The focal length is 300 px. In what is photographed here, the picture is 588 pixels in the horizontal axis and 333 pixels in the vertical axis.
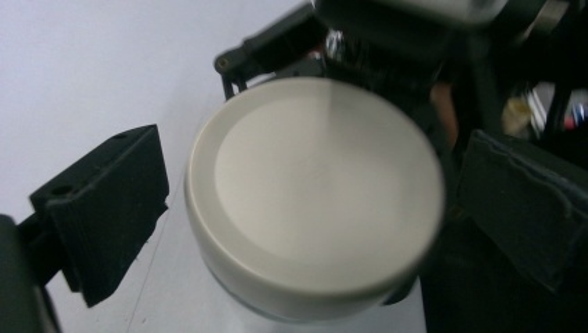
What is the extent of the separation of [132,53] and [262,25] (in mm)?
162

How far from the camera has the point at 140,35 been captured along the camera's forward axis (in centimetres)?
36.6

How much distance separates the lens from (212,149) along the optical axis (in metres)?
0.084

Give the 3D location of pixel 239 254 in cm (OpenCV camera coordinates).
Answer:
(-1.3, 2.1, 7.0)

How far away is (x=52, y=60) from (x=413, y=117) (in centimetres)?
39.6

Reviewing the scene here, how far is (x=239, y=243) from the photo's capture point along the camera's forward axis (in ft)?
0.231

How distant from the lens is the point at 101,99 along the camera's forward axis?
0.307 m

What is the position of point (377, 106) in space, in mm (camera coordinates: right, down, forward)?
(33, -24, 118)

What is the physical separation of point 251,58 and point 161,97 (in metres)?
0.204

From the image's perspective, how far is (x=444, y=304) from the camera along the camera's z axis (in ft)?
0.692

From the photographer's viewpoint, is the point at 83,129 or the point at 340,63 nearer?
the point at 340,63

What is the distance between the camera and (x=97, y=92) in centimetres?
31.2

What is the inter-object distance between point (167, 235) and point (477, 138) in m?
0.222

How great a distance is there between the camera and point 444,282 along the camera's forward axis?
218mm

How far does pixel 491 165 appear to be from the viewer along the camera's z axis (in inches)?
2.93

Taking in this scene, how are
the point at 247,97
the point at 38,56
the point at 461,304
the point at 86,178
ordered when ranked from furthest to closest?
1. the point at 38,56
2. the point at 461,304
3. the point at 247,97
4. the point at 86,178

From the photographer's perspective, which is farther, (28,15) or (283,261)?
(28,15)

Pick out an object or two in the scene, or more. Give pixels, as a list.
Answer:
- off-white lid (312,182)
